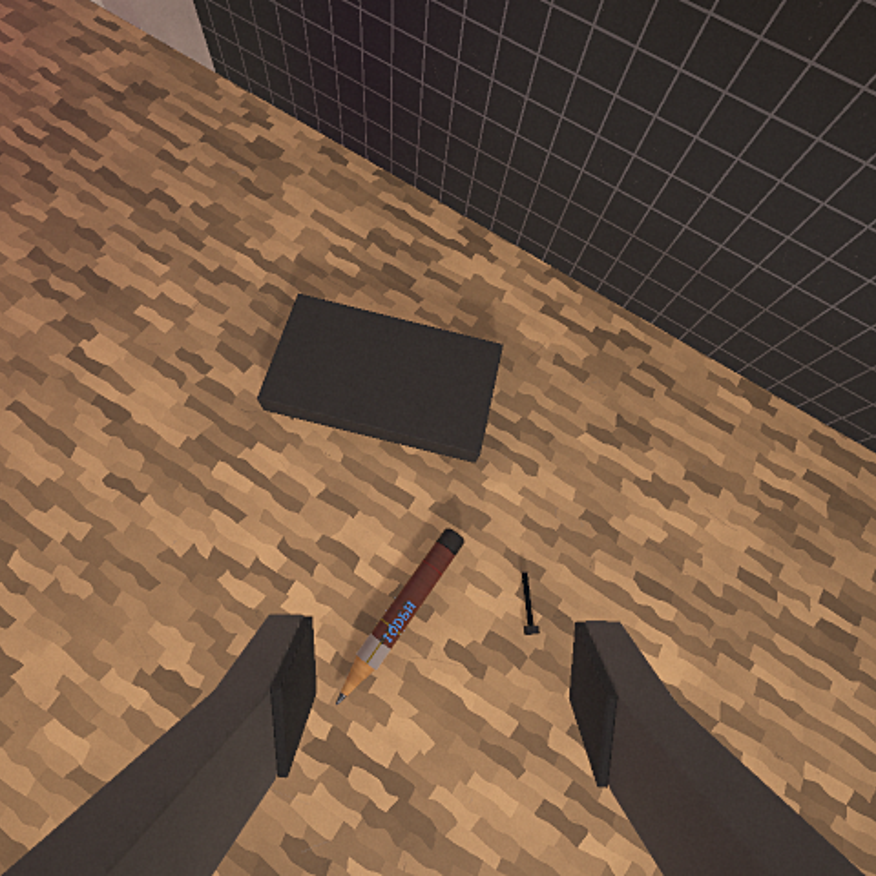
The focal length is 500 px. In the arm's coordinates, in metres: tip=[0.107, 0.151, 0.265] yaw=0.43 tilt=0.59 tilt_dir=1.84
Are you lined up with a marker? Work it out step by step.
Marker: at (402, 610)
Going straight down, the gripper lands at: (409, 631)
Offset right in the picture ≈ -0.004 m
Offset up in the picture ≈ 0.012 m
Picture right, in the arm's axes = (cos(yaw), sin(yaw)) = (cos(0.43), sin(0.43)) = (0.909, 0.417)
Picture up, in the arm's axes = (-sin(yaw), cos(yaw)) = (-0.417, 0.909)
Move = offset right × picture right + offset up × picture up = -0.004 × (0.909, 0.417) + 0.012 × (-0.417, 0.909) = (-0.009, 0.009) m
New position = tip + move = (0.107, 0.151) + (-0.009, 0.009) = (0.098, 0.160) m
Distance to move = √((-0.009)² + 0.009²) = 0.013 m
Lined up (within 0.02 m)? 0.013 < 0.02, so yes
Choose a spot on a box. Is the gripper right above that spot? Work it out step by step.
Box: at (382, 378)
Going straight down, the gripper lands at: (409, 631)
Offset right in the picture ≈ -0.024 m
Offset up in the picture ≈ 0.157 m
Picture right, in the arm's axes = (cos(yaw), sin(yaw)) = (cos(0.43), sin(0.43)) = (0.909, 0.417)
Picture up, in the arm's axes = (-sin(yaw), cos(yaw)) = (-0.417, 0.909)
Move = offset right × picture right + offset up × picture up = -0.024 × (0.909, 0.417) + 0.157 × (-0.417, 0.909) = (-0.087, 0.133) m
New position = tip + move = (0.107, 0.151) + (-0.087, 0.133) = (0.020, 0.284) m
Distance to move = √((-0.087)² + 0.133²) = 0.159 m
Lined up (within 0.02 m)? 0.159 ≥ 0.02, so no
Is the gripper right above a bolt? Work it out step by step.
Bolt: at (528, 608)
Going straight down, the gripper lands at: (409, 631)
Offset right in the picture ≈ 0.072 m
Offset up in the picture ≈ 0.014 m
Picture right, in the arm's axes = (cos(yaw), sin(yaw)) = (cos(0.43), sin(0.43)) = (0.909, 0.417)
Picture up, in the arm's axes = (-sin(yaw), cos(yaw)) = (-0.417, 0.909)
Move = offset right × picture right + offset up × picture up = 0.072 × (0.909, 0.417) + 0.014 × (-0.417, 0.909) = (0.060, 0.043) m
New position = tip + move = (0.107, 0.151) + (0.060, 0.043) = (0.167, 0.194) m
Distance to move = √(0.060² + 0.043²) = 0.074 m
Lined up (within 0.02 m)? 0.074 ≥ 0.02, so no
